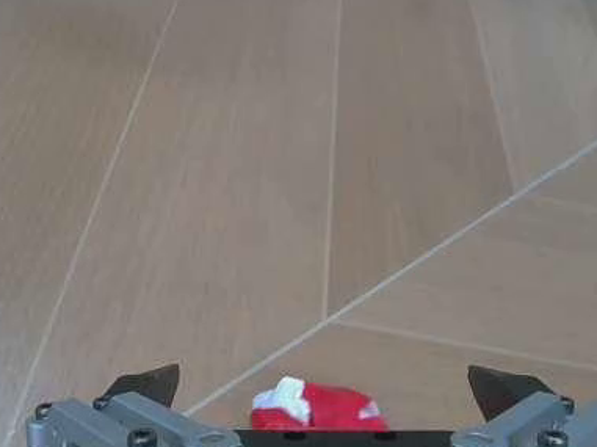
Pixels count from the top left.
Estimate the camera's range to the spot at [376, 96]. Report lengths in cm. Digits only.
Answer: 50.4
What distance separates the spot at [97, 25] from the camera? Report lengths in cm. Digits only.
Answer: 48.4
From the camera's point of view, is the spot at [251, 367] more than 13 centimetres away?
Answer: Yes.
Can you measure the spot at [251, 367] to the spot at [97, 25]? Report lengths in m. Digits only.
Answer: 0.315
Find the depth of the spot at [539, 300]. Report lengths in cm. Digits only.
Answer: 39.3
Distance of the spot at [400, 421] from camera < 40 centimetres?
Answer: Yes.
